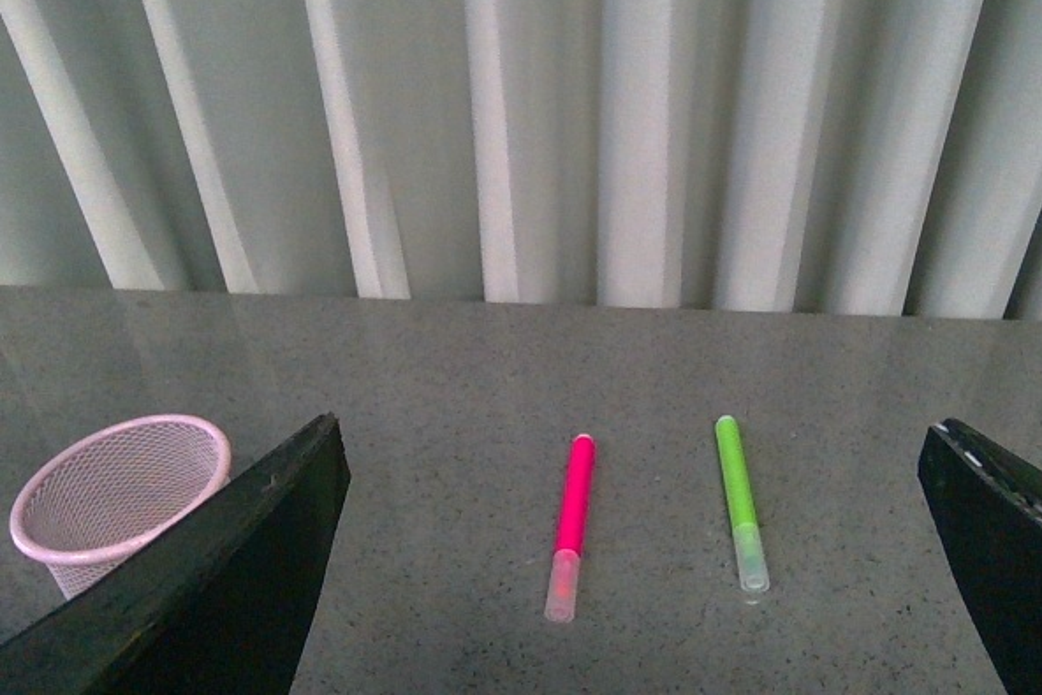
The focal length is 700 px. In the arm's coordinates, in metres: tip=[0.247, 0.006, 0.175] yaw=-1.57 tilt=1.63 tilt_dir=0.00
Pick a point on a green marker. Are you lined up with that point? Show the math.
Green marker: at (736, 484)
Spot straight below the gripper: below the picture
Gap right in the picture: about 0.093 m
Gap up in the picture: about 0.257 m
Picture right, in the arm's axes = (cos(yaw), sin(yaw)) = (cos(-1.57), sin(-1.57)) = (0.001, -1.000)
Picture up, in the arm's axes = (-sin(yaw), cos(yaw)) = (1.000, 0.001)
Move = gap right * picture right + gap up * picture up = 0.093 * (0.001, -1.000) + 0.257 * (1.000, 0.001) = (0.257, -0.093) m
Target = tip + move = (0.247, 0.006) + (0.257, -0.093) = (0.504, -0.087) m
Length of the move = sqrt(0.257^2 + (-0.093)^2) = 0.273 m
Lined up (within 0.02 m)? 0.273 >= 0.02, so no
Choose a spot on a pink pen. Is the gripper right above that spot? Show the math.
Pink pen: at (581, 467)
Spot straight below the gripper: below the picture
Gap right in the picture: about -0.004 m
Gap up in the picture: about 0.271 m
Picture right, in the arm's axes = (cos(yaw), sin(yaw)) = (cos(-1.57), sin(-1.57)) = (0.001, -1.000)
Picture up, in the arm's axes = (-sin(yaw), cos(yaw)) = (1.000, 0.001)
Move = gap right * picture right + gap up * picture up = -0.004 * (0.001, -1.000) + 0.271 * (1.000, 0.001) = (0.271, 0.004) m
Target = tip + move = (0.247, 0.006) + (0.271, 0.004) = (0.518, 0.010) m
Length of the move = sqrt(0.271^2 + 0.004^2) = 0.271 m
Lined up (within 0.02 m)? 0.271 >= 0.02, so no
